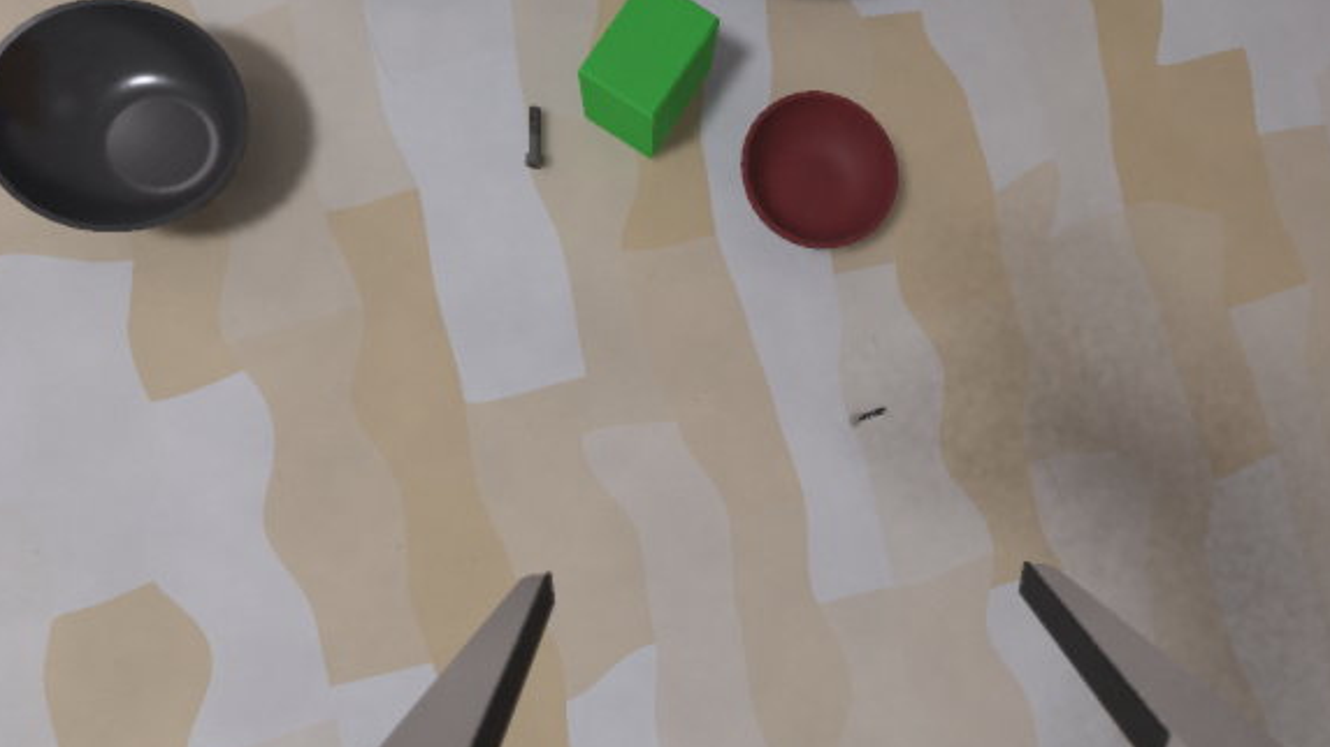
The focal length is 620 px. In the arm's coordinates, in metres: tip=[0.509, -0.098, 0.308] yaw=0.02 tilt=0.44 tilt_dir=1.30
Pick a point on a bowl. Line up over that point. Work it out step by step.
Bowl: at (818, 170)
Going straight down, the gripper lands at: (680, 488)
Gap right in the image: about 0.076 m
Gap up in the image: about 0.170 m
Image right, in the arm's axes = (cos(yaw), sin(yaw)) = (cos(0.02), sin(0.02)) = (1.000, 0.020)
Image up, in the arm's axes = (-sin(yaw), cos(yaw)) = (-0.020, 1.000)
Move = gap right * image right + gap up * image up = 0.076 * (1.000, 0.020) + 0.170 * (-0.020, 1.000) = (0.073, 0.172) m
Target = tip + move = (0.509, -0.098) + (0.073, 0.172) = (0.582, 0.074) m
Distance to move = sqrt(0.073^2 + 0.172^2) = 0.187 m
Lined up already (within 0.02 m)? 0.187 >= 0.02, so no
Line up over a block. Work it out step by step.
Block: at (648, 66)
Going straight down, the gripper lands at: (680, 488)
Gap right in the image: about -0.015 m
Gap up in the image: about 0.198 m
Image right, in the arm's axes = (cos(yaw), sin(yaw)) = (cos(0.02), sin(0.02)) = (1.000, 0.020)
Image up, in the arm's axes = (-sin(yaw), cos(yaw)) = (-0.020, 1.000)
Move = gap right * image right + gap up * image up = -0.015 * (1.000, 0.020) + 0.198 * (-0.020, 1.000) = (-0.019, 0.198) m
Target = tip + move = (0.509, -0.098) + (-0.019, 0.198) = (0.490, 0.100) m
Distance to move = sqrt((-0.019)^2 + 0.198^2) = 0.199 m
Lined up already (within 0.02 m)? 0.199 >= 0.02, so no
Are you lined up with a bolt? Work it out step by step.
Bolt: at (864, 416)
Going straight down, the gripper lands at: (680, 488)
Gap right in the image: about 0.098 m
Gap up in the image: about 0.035 m
Image right, in the arm's axes = (cos(yaw), sin(yaw)) = (cos(0.02), sin(0.02)) = (1.000, 0.020)
Image up, in the arm's axes = (-sin(yaw), cos(yaw)) = (-0.020, 1.000)
Move = gap right * image right + gap up * image up = 0.098 * (1.000, 0.020) + 0.035 * (-0.020, 1.000) = (0.097, 0.037) m
Target = tip + move = (0.509, -0.098) + (0.097, 0.037) = (0.606, -0.061) m
Distance to move = sqrt(0.097^2 + 0.037^2) = 0.104 m
Lined up (within 0.02 m)? 0.104 >= 0.02, so no
